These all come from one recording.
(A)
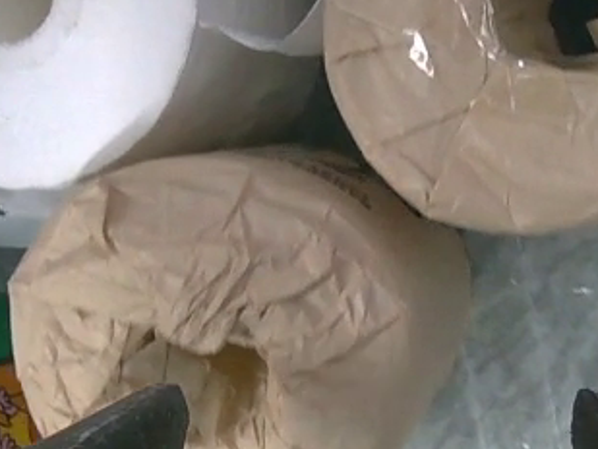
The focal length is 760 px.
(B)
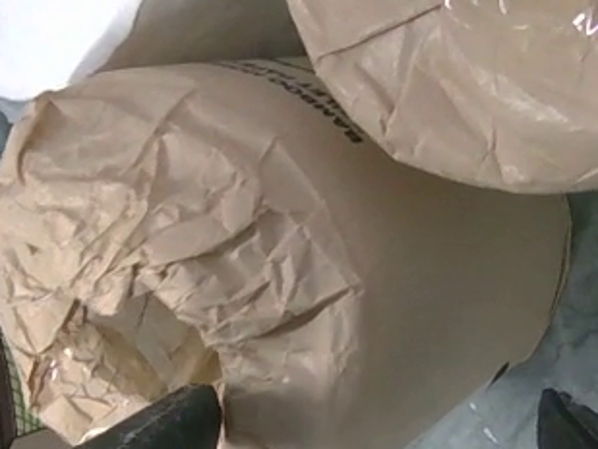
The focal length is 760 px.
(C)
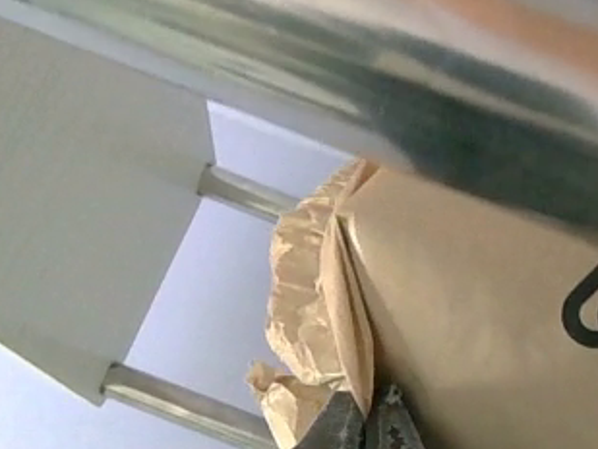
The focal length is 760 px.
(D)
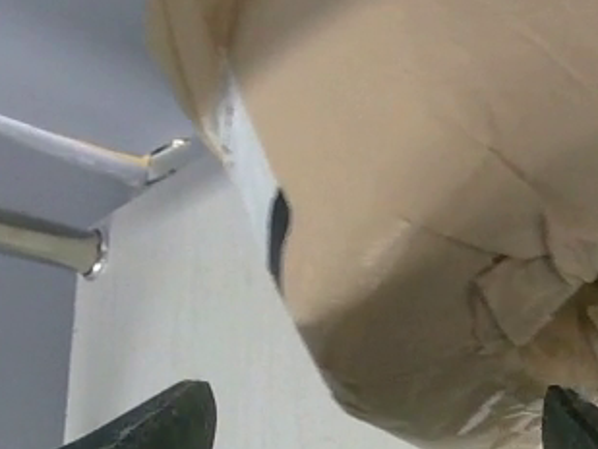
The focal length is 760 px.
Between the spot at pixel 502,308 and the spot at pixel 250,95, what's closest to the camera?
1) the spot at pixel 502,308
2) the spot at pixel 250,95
1
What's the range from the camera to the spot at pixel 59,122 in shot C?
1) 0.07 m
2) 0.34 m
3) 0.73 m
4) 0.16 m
2
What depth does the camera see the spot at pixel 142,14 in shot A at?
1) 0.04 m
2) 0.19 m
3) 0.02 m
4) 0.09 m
2
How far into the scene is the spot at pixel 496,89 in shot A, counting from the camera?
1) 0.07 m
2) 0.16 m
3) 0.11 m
2
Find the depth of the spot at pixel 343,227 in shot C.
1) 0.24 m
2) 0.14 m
2
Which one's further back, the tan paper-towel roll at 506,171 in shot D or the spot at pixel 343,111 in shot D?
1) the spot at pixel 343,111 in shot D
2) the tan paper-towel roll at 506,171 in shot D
1
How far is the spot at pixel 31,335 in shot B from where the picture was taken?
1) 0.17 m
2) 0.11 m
1
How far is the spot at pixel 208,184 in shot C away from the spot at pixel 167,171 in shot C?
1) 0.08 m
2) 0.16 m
1
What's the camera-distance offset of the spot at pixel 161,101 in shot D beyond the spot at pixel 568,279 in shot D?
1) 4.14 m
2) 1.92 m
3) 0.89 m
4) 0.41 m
4
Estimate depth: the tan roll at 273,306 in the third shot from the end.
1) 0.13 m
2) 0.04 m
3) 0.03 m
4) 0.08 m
1
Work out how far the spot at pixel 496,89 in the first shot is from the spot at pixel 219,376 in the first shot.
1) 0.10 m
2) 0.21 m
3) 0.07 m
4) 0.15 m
1
